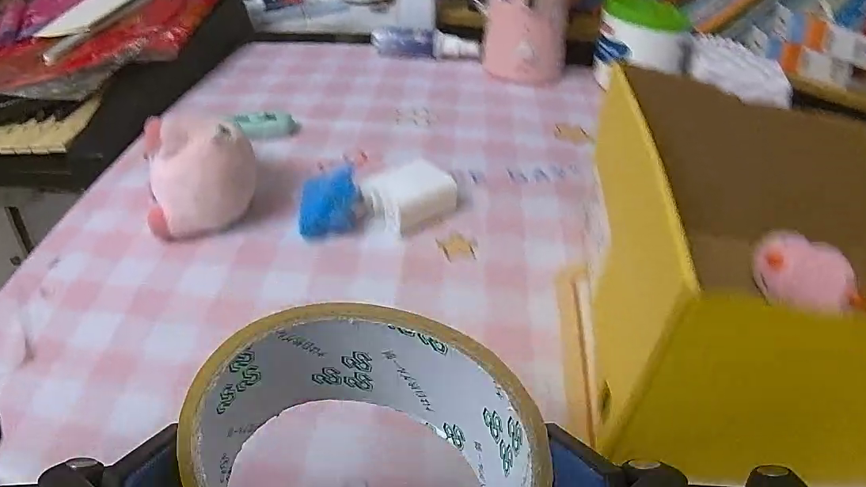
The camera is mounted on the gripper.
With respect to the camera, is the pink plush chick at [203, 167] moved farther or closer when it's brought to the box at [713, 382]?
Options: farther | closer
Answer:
closer
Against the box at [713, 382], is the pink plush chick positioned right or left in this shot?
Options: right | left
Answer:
left
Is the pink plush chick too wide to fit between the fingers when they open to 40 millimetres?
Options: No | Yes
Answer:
Yes
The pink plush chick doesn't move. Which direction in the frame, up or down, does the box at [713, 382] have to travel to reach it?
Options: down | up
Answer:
up
